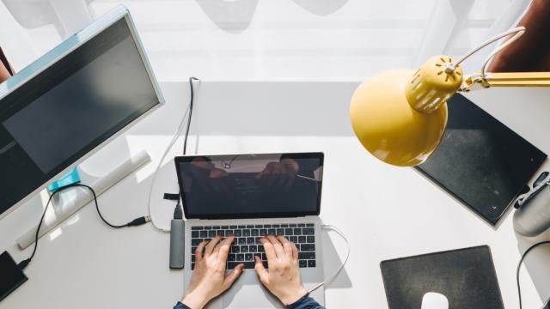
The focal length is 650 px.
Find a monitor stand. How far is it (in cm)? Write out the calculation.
Position in the image: (82, 195)
Endpoints: (17, 243), (146, 152)
Size in the image = sqrt((146 - 17)**2 + (243 - 152)**2) = 158 px
Physical size ~ 33.7 cm
Depth = focal length * physical size / size in the image = 650 * 33.7 / 158 = 138.6 cm
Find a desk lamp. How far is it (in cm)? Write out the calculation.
Position in the image: (422, 104)
Endpoints: (357, 135), (523, 32)
Size in the image = sqrt((523 - 357)**2 + (135 - 32)**2) = 195 px
Physical size ~ 29.2 cm
Depth = focal length * physical size / size in the image = 650 * 29.2 / 195 = 97.3 cm
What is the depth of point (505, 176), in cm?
138.4
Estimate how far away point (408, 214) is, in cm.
137.4
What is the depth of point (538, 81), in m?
0.958
